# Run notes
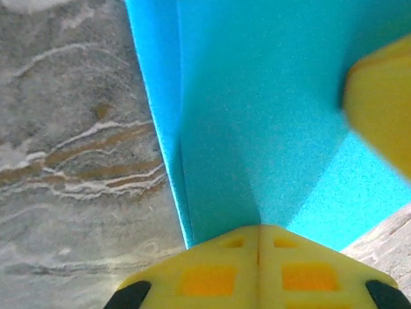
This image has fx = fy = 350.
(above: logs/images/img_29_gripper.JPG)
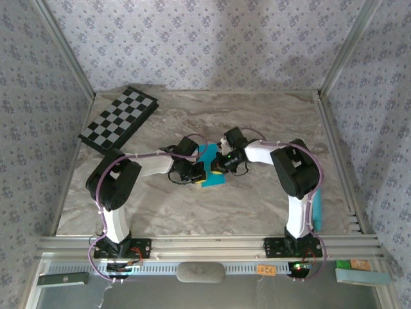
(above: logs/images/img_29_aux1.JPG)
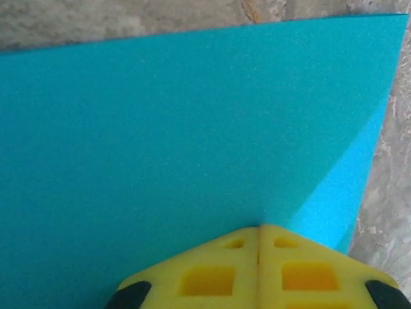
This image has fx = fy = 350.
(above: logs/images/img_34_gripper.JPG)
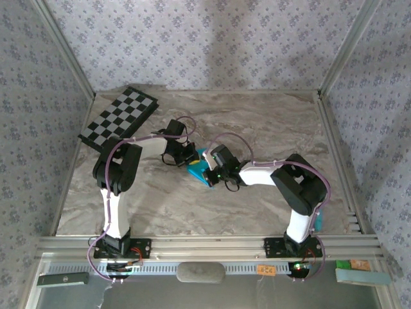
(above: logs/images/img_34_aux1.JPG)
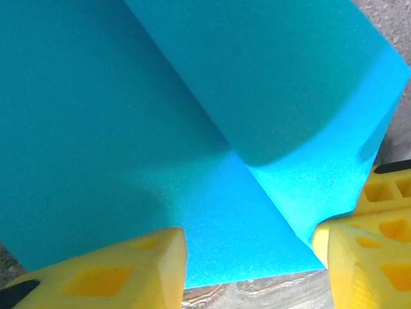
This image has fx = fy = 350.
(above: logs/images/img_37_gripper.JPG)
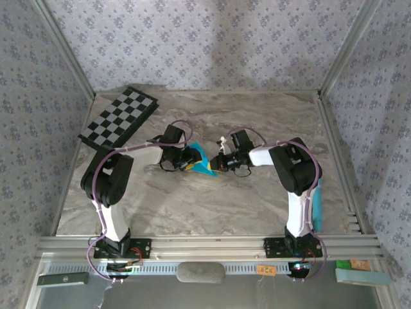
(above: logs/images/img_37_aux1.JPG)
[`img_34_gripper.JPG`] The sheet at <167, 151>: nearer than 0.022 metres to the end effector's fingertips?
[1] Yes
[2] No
2
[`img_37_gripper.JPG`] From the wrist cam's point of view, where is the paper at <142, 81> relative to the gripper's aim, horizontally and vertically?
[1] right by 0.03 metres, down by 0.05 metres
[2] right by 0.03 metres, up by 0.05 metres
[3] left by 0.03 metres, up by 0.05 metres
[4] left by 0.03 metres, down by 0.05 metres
3
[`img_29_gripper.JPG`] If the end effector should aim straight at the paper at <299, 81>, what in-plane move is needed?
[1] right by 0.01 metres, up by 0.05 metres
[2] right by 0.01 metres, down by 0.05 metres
1
